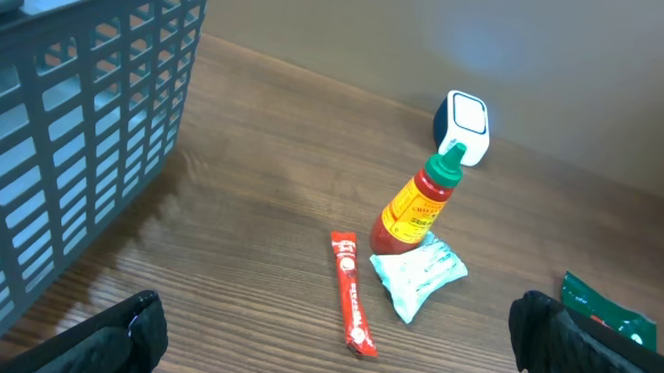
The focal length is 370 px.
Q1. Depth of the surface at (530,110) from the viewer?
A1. Its depth is about 0.777 m.

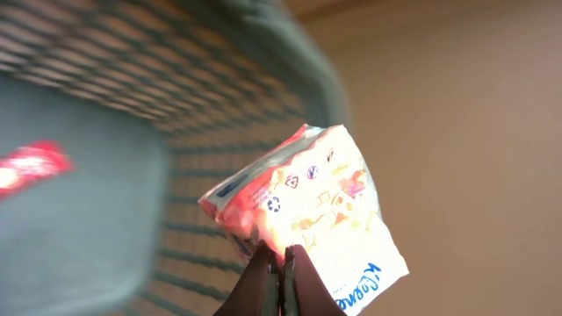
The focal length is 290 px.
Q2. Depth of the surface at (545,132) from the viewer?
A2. Its depth is about 0.416 m.

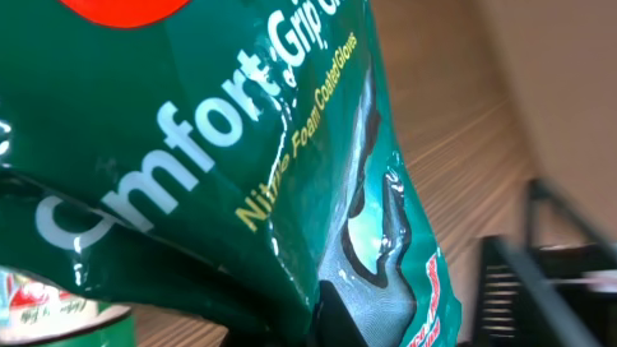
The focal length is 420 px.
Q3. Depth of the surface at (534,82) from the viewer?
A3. Its depth is about 0.720 m.

